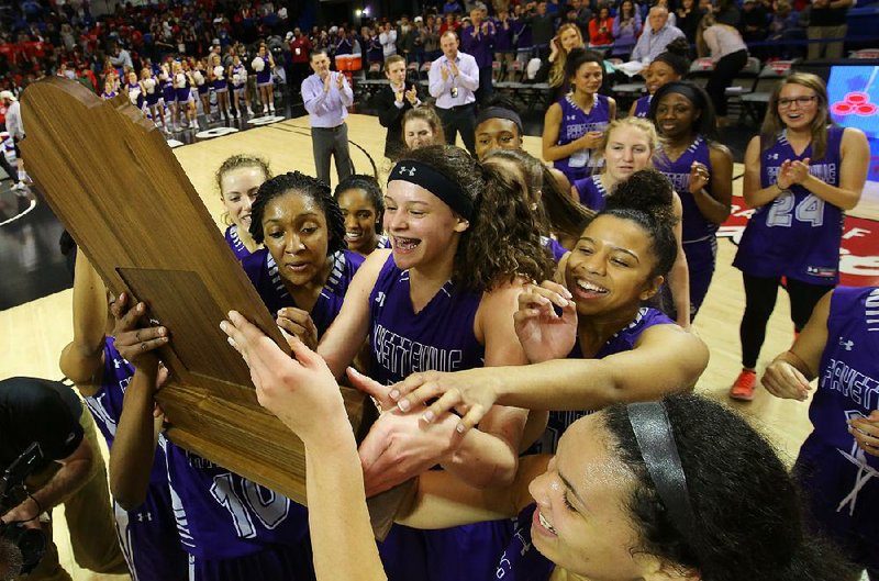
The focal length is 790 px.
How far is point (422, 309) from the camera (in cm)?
224.9
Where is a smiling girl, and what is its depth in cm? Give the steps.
Position in the image: (793, 211)
Edge pixels: (752, 398), (820, 79)
Apparent size = √((820 − 752)² + (398 − 79)²) = 326 px
Physical size ≈ 150.5 cm
Distance from the camera = focal length × physical size / apparent size = 790 × 150.5 / 326 = 364.7 cm
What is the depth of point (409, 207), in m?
2.200
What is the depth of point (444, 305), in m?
2.208
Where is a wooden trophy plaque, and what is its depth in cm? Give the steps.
Position in the image: (169, 278)
Edge pixels: (44, 80), (377, 535)
Apparent size = √((377 − 44)² + (535 − 80)²) = 564 px
Physical size ≈ 96.2 cm
Distance from the camera = focal length × physical size / apparent size = 790 × 96.2 / 564 = 134.7 cm
